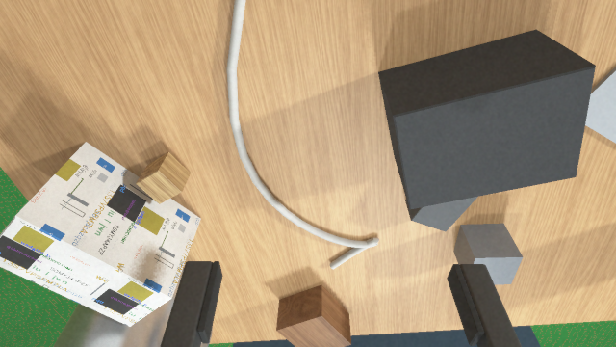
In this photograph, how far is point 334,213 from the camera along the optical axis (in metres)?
0.294

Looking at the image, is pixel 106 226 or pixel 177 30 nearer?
pixel 177 30

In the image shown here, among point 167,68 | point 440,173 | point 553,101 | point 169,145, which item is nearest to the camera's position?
point 553,101

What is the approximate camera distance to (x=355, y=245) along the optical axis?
1.010 feet

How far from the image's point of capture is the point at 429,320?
384 mm

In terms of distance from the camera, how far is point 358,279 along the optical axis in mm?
344

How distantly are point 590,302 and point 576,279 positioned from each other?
46 millimetres

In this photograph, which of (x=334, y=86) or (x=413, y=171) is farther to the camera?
(x=334, y=86)

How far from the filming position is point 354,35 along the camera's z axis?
8.24 inches

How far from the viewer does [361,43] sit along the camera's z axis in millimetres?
212

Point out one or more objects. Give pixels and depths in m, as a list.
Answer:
- block (489, 250): 0.275 m
- cube (164, 178): 0.248 m
- box (487, 118): 0.176 m

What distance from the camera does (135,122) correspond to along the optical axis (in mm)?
248

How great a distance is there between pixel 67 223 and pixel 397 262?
0.256 meters

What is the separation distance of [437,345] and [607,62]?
0.605m

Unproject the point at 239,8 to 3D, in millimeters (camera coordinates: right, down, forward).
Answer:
(-37, -89, 196)

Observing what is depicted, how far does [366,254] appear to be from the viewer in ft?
1.061

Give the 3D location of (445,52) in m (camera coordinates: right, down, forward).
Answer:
(0.081, -0.071, 0.214)

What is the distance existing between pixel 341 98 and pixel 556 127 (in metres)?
0.117
